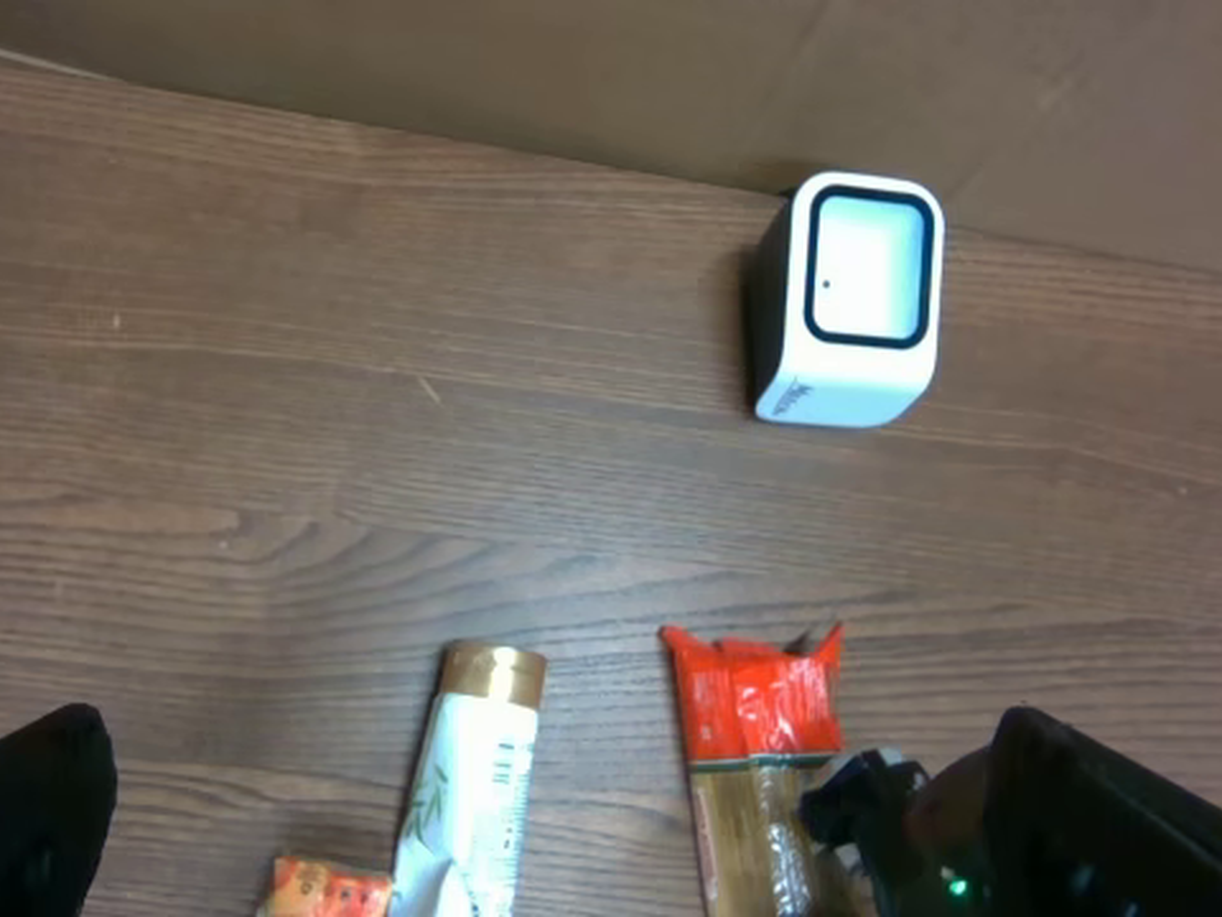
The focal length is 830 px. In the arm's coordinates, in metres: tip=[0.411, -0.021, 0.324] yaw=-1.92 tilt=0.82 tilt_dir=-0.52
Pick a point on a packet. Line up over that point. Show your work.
Packet: at (752, 686)
Spot straight below the gripper: (416, 756)
Gap right in the picture ≈ 0.173 m
Gap up in the picture ≈ 0.036 m
Picture right, in the arm's axes = (cos(yaw), sin(yaw)) = (cos(-1.92), sin(-1.92)) = (-0.342, -0.940)
Picture up, in the arm's axes = (-sin(yaw), cos(yaw)) = (0.940, -0.342)
Move = gap right × picture right + gap up × picture up = 0.173 × (-0.342, -0.940) + 0.036 × (0.940, -0.342) = (-0.025, -0.175) m
Target = tip + move = (0.411, -0.021) + (-0.025, -0.175) = (0.386, -0.196) m
Length of the move = √((-0.025)² + (-0.175)²) = 0.177 m
Already lined up (within 0.02 m)? 0.177 ≥ 0.02, so no
